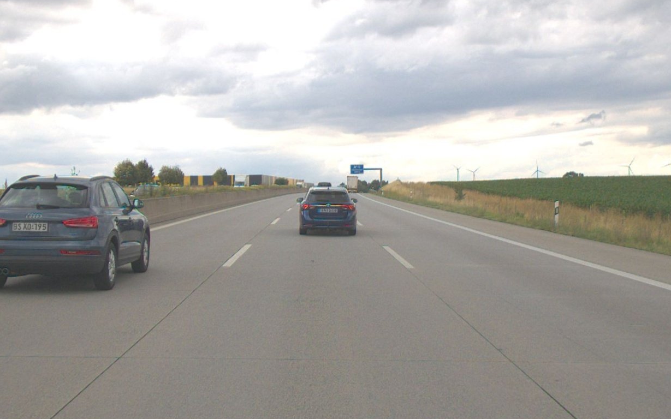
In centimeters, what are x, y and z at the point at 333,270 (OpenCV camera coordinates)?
(-3, 104, 1584)

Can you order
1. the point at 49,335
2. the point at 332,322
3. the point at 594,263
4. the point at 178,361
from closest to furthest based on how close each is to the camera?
the point at 178,361 < the point at 49,335 < the point at 332,322 < the point at 594,263

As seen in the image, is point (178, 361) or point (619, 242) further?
point (619, 242)

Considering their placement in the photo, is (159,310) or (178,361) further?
(159,310)

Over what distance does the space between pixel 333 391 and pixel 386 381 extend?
0.54 m

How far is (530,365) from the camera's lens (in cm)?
771

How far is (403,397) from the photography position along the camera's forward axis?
254 inches

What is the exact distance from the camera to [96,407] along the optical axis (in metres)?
5.98

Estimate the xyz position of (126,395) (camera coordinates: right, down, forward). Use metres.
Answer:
(-1.49, 1.26, 6.32)

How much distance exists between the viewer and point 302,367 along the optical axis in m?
7.39

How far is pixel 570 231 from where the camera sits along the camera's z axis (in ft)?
97.7

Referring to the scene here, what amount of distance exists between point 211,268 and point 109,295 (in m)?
4.22

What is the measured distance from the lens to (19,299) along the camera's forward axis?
1147cm

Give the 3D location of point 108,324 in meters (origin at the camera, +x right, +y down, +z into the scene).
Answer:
(-2.44, 1.19, 9.54)

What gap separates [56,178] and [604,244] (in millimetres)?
17239

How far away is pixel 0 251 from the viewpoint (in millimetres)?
9706

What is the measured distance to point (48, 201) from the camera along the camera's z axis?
33.2ft

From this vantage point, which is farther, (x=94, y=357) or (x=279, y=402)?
(x=94, y=357)

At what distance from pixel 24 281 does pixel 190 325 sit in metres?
1.91

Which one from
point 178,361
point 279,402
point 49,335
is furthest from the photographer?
point 49,335

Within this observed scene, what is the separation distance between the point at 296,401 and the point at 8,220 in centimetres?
495

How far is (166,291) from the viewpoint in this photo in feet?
41.2

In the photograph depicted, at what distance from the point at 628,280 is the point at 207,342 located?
8.76 meters
